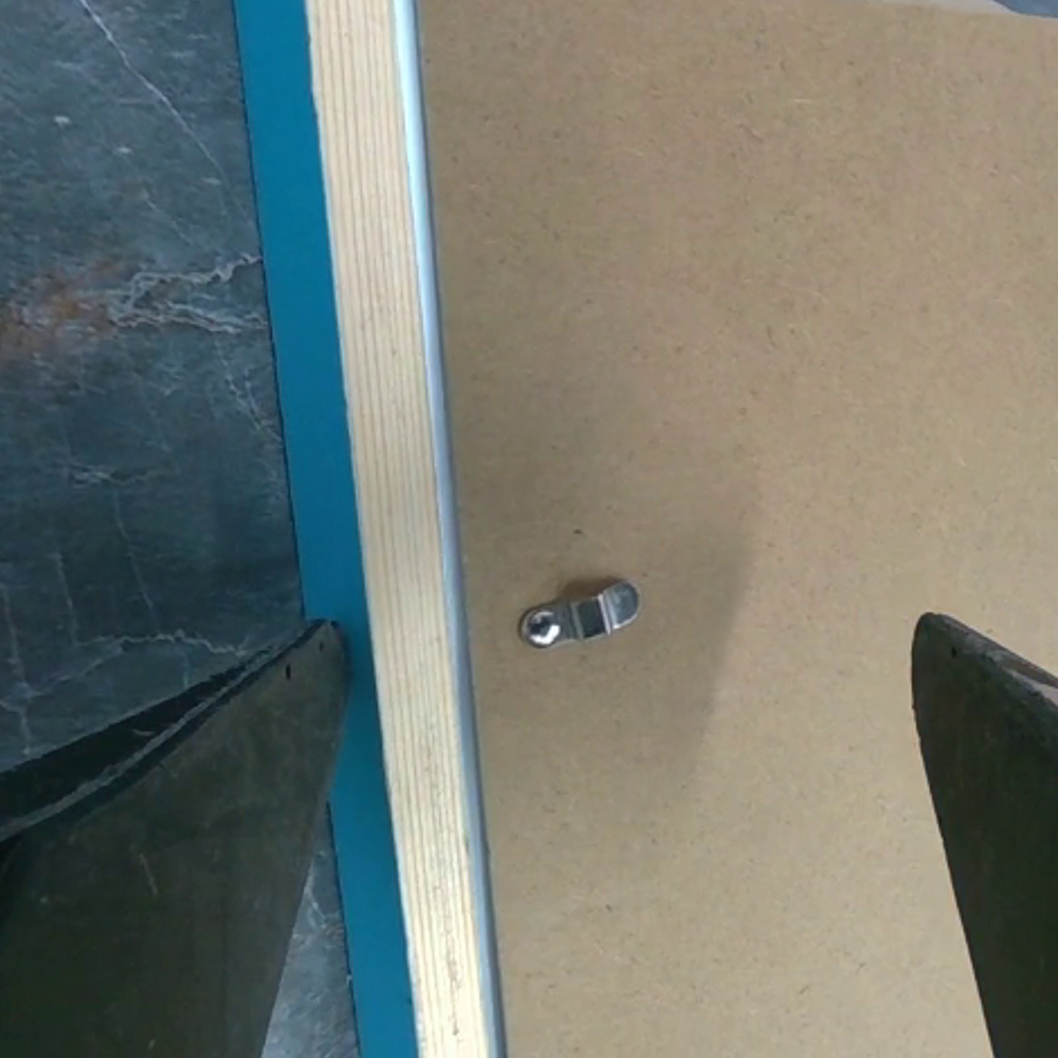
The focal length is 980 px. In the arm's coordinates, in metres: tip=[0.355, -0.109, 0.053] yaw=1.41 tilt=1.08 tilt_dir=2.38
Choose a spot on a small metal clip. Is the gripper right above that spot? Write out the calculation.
Small metal clip: at (579, 617)
Where the gripper would land: (525, 625)
Offset right in the image ~ 0.009 m
Offset up in the image ~ 0.000 m
Image right, in the arm's axes = (cos(yaw), sin(yaw)) = (cos(1.41), sin(1.41)) = (0.160, 0.987)
Image up, in the arm's axes = (-sin(yaw), cos(yaw)) = (-0.987, 0.160)
Move = offset right * image right + offset up * image up = 0.009 * (0.160, 0.987) + 0.000 * (-0.987, 0.160) = (0.001, 0.009) m
Target = tip + move = (0.355, -0.109) + (0.001, 0.009) = (0.356, -0.100) m
Length of the move = sqrt(0.001**2 + 0.009**2) = 0.009 m
Lined up (within 0.02 m)? 0.009 < 0.02, so yes
